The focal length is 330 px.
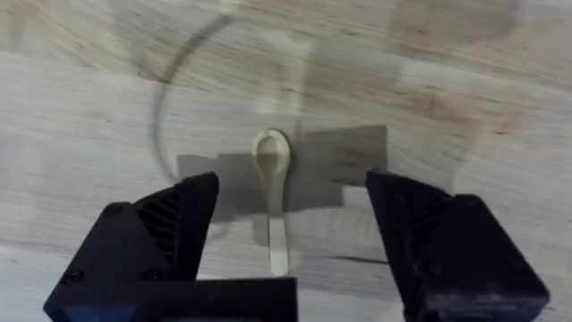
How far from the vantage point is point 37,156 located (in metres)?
0.214

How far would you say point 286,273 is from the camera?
0.249m

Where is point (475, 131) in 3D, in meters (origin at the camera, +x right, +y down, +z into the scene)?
(0.127, -0.017, 0.225)

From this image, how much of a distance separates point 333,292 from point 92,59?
23.6 centimetres

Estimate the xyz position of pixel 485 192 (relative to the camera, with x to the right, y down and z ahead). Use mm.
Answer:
(144, 27, 240)

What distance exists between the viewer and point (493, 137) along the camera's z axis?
227mm

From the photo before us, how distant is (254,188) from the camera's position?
0.229m

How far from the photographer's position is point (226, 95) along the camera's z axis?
208 mm

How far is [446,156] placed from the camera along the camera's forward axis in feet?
0.753

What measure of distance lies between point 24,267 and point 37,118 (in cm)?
11.6

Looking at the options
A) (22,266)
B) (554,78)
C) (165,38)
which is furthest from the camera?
(22,266)

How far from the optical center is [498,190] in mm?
240

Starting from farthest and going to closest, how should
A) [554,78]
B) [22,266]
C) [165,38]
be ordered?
1. [22,266]
2. [554,78]
3. [165,38]

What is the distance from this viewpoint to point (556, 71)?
21.5 centimetres

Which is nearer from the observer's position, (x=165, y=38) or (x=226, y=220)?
(x=165, y=38)

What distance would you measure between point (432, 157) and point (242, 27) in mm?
154

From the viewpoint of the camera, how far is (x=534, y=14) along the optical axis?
0.204 m

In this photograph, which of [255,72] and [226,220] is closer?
[255,72]

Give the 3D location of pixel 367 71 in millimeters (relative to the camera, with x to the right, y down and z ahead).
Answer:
(50, -54, 209)

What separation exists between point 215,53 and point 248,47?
0.065ft

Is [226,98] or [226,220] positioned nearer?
[226,98]

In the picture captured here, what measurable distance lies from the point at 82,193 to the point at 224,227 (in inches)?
3.91

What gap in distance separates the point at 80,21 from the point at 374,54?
17.7cm
